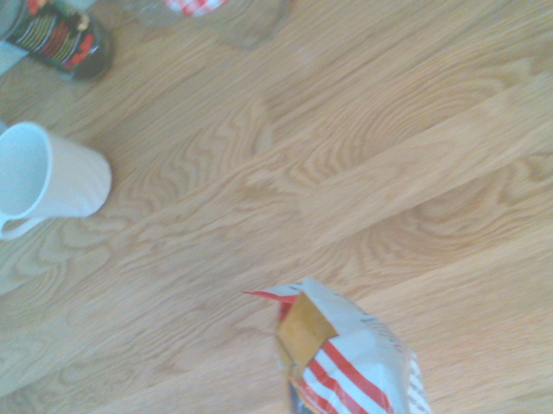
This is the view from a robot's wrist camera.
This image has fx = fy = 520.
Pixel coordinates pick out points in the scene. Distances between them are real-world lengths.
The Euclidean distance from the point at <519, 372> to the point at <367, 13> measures 293 mm.
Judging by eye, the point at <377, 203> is 410 mm from the camera.
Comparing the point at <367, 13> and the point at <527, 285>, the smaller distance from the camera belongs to the point at <527, 285>.
